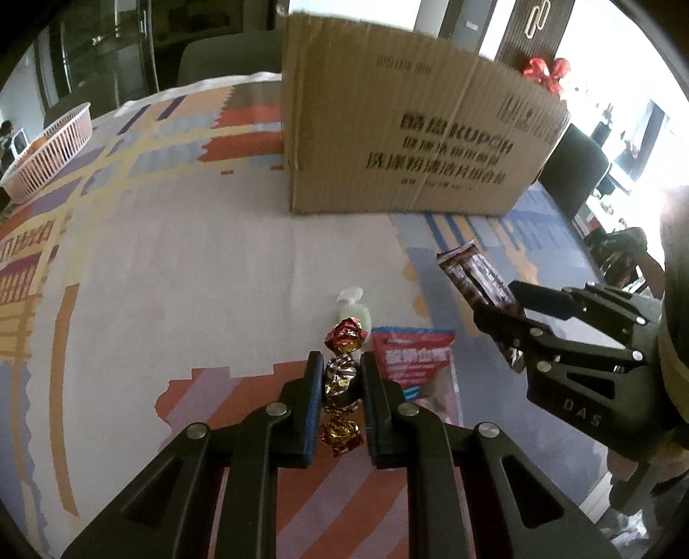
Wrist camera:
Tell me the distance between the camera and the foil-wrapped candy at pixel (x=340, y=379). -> 105 mm
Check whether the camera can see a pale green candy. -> Yes
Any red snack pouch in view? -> Yes
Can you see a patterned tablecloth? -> Yes
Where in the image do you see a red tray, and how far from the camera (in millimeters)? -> Not visible
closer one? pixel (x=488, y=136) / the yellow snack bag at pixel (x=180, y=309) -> Yellow snack bag not found
